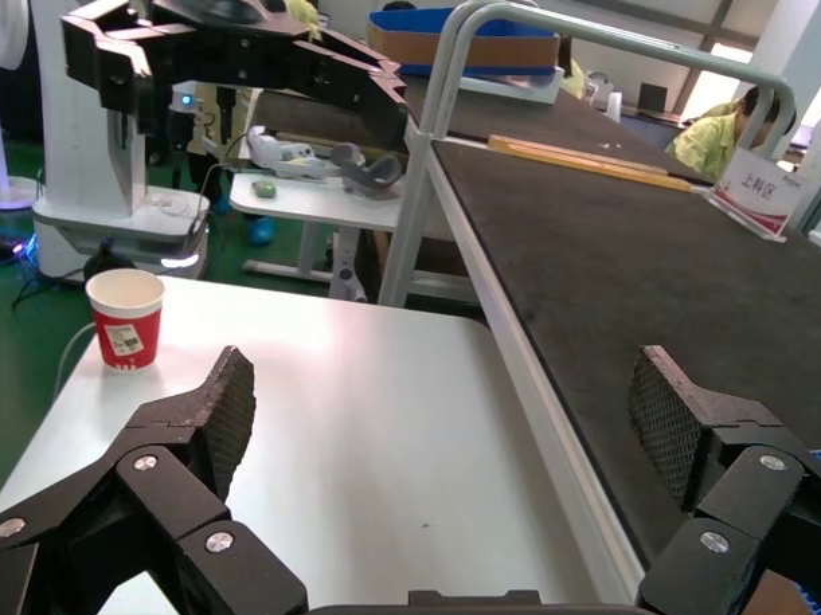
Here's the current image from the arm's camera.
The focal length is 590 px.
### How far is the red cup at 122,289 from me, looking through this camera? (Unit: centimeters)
67.0 centimeters

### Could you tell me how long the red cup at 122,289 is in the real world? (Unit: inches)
4.7 inches

